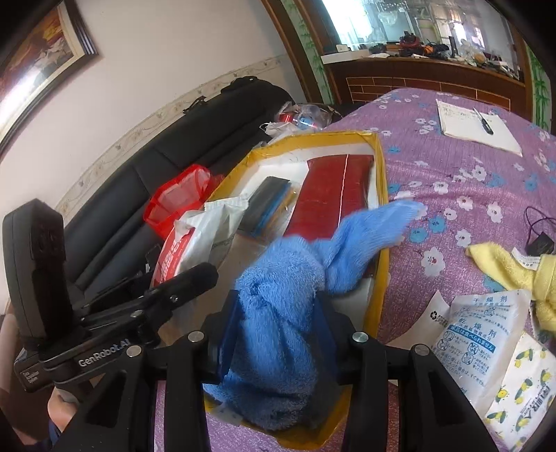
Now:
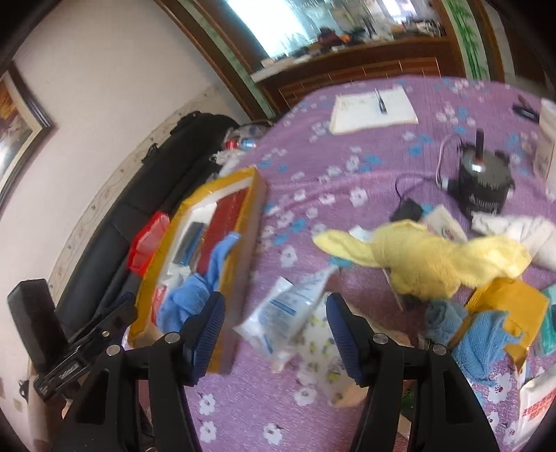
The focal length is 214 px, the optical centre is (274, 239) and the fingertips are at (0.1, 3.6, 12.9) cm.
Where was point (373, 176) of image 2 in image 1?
[508, 196]
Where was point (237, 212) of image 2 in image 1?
[357, 181]
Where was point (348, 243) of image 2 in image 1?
[510, 264]
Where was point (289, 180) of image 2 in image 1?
[413, 166]
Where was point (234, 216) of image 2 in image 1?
[350, 183]
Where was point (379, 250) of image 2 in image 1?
[546, 281]
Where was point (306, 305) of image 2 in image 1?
[505, 338]
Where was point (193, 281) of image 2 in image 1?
[304, 257]
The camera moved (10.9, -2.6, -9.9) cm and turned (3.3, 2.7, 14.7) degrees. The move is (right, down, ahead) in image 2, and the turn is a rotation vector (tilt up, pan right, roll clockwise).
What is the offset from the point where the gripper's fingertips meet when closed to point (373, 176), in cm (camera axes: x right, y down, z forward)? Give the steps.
Same point in image 1: (508, 196)
Lens distortion: too large to triangulate
Estimated depth ~ 23.5 cm
Right of the camera ~ 12.2 cm
Down from the camera ~ -7.8 cm
From the fingertips = (right, down, depth) - fingertips = (12.2, -7.8, 23.5) - (0.1, 3.6, 12.9) = (12.1, -11.4, 10.6) cm
If I closed now, would that point be between the fingertips? no
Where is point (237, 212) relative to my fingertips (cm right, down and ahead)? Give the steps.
Same point in image 1: (357, 181)
Lens distortion: small
With the camera's turn undone = (357, 181) rotated by (-3.3, -2.7, -14.7) degrees = (329, 177)
Parallax in x = 329 - 237 = 92 px
Pixels from centre = 329 - 274 = 55 px
Depth = (focal length * move right - pixels from centre * move ahead) / parallax = (214 * 10.9 - 55 * (-9.9)) / 92 = (2332.6 - (-544.5)) / 92 = 2877.1 / 92 = 31.3 cm
Right of the camera = (x - centre x) * depth / focal length = (237 - 274) * 31.3 / 214 = -5.4 cm
Down from the camera = (y - centre y) * depth / focal length = (212 - 239) * 31.3 / 214 = -3.9 cm
From the fingertips = (right, down, depth) - fingertips = (-5.4, -3.9, 31.3) - (0.1, 3.6, 12.9) = (-5.5, -7.5, 18.4) cm
If I closed now, would that point be between the fingertips? no
